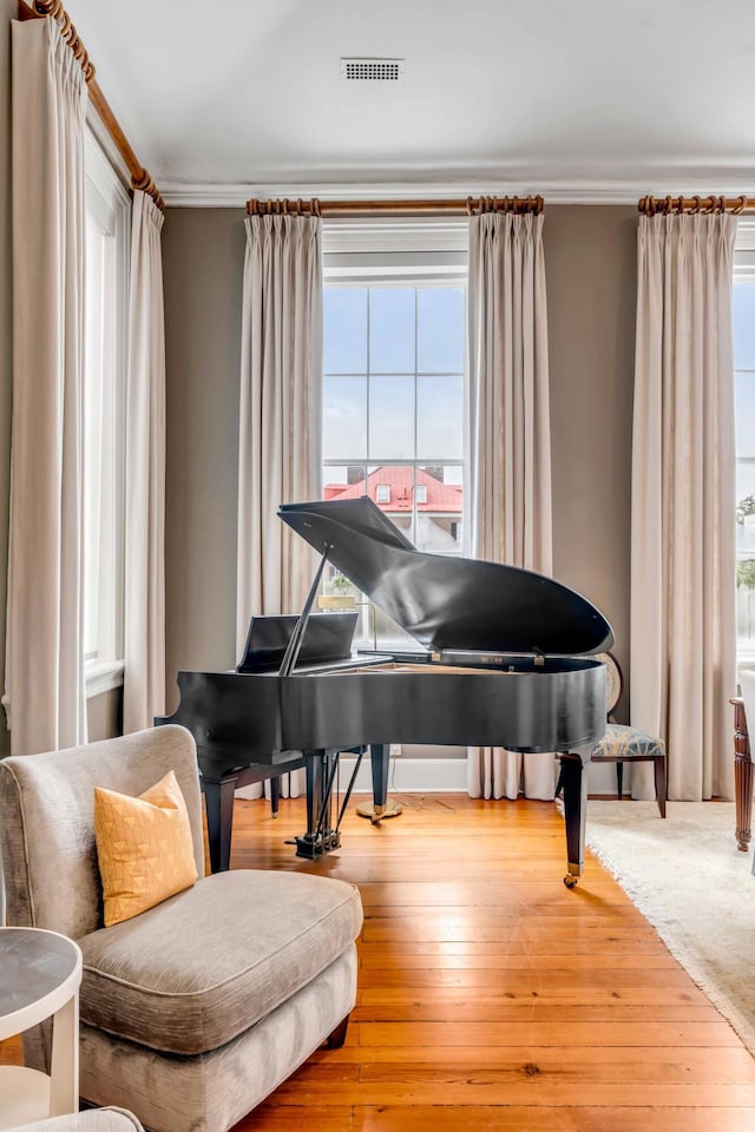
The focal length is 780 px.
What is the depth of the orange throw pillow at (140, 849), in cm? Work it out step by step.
Edges: (96, 788), (116, 925)
Physical span ≈ 33.1 cm
Span in the image = √((116 − 96)² + (925 − 788)²) = 138 px
Distance = focal length × physical span ÷ span in the image = 780 × 33.1 ÷ 138 = 187.1 cm
